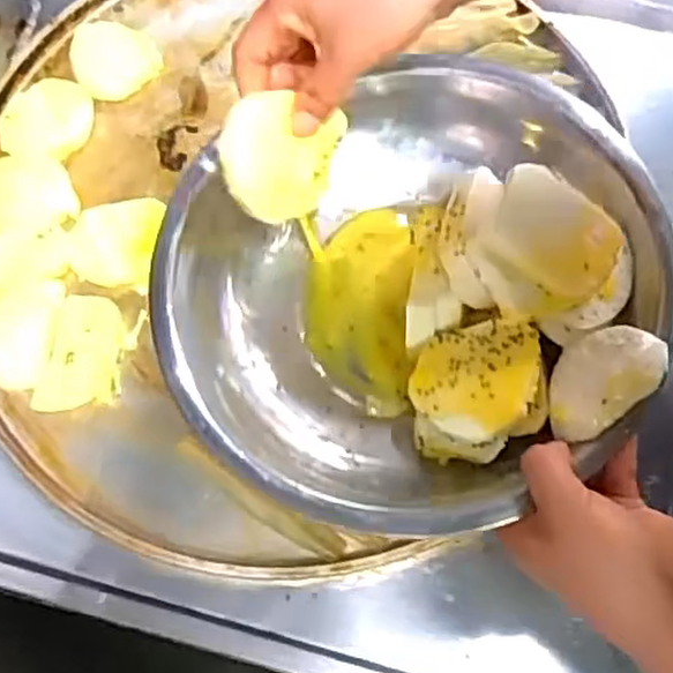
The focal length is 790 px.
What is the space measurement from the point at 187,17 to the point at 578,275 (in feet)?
1.459

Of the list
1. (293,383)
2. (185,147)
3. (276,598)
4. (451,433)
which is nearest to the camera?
(451,433)

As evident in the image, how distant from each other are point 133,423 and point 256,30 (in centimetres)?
30.9

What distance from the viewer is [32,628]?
0.721 metres

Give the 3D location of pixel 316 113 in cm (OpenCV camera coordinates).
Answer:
(-1.0, -11.7, 40.9)

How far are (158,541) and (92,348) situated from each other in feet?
0.478

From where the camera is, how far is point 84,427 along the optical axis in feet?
1.912

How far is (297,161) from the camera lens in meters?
0.426

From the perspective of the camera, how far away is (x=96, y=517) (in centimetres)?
56.3

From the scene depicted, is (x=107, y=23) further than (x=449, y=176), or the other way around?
(x=107, y=23)

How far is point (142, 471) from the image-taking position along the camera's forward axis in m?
0.578

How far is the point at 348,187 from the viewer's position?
49.6cm

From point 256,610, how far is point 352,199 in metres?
0.295

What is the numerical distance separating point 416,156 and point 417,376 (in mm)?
144

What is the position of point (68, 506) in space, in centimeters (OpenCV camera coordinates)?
(-18.0, 11.4, 56.7)

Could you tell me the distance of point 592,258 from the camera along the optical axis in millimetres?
395

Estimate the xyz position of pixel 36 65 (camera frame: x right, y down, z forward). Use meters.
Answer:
(-0.248, -0.227, 0.672)

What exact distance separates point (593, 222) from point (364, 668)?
13.62 inches

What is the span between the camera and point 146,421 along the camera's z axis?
58.9 cm

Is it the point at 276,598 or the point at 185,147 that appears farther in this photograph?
the point at 185,147

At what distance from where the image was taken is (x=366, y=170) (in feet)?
1.600

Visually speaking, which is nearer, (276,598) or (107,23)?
(276,598)

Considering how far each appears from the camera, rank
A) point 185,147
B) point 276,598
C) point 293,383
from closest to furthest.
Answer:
point 293,383
point 276,598
point 185,147
